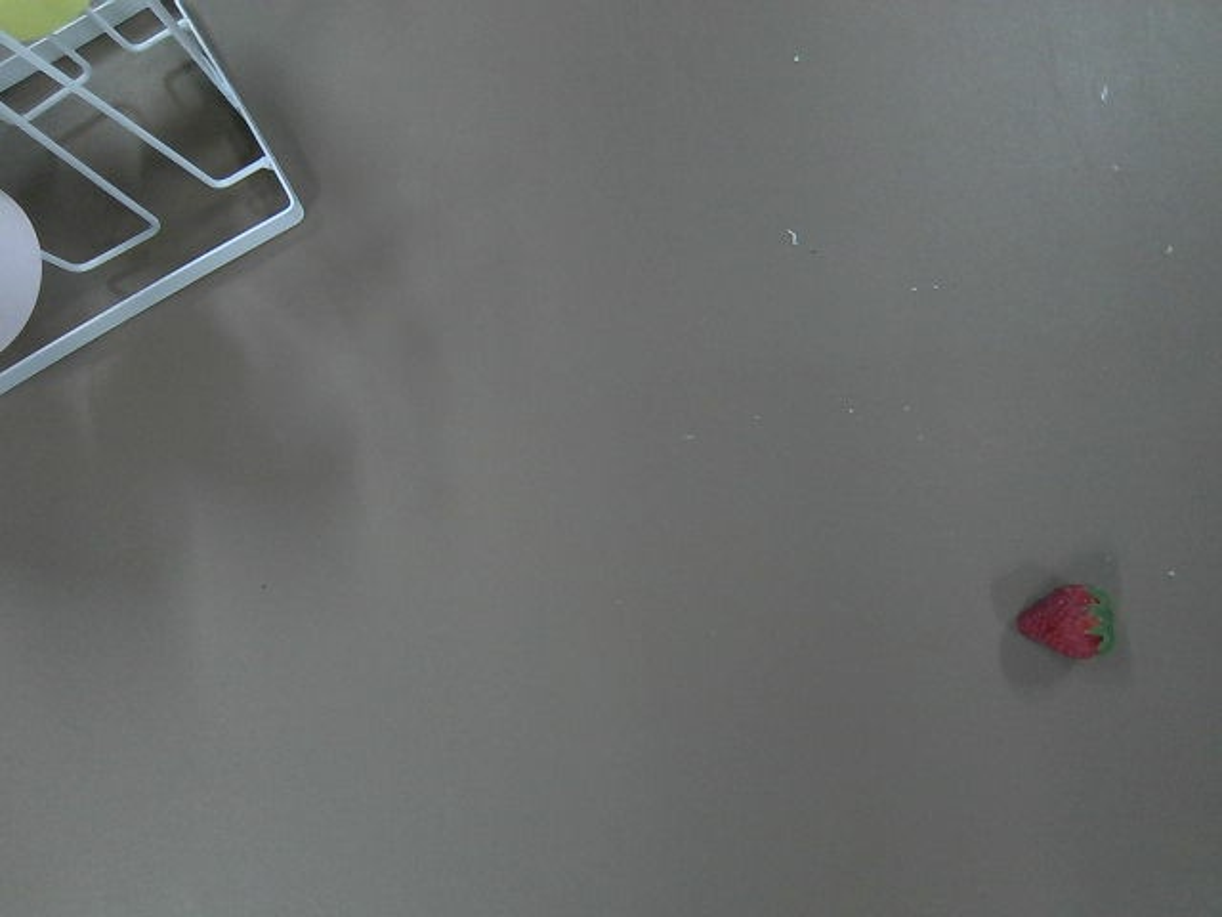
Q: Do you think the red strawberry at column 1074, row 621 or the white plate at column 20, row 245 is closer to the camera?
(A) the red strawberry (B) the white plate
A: (B) the white plate
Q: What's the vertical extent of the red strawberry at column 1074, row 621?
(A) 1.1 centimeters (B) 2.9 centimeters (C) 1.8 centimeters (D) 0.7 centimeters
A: (B) 2.9 centimeters
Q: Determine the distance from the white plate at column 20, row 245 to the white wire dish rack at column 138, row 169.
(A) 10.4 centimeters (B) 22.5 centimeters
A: (A) 10.4 centimeters
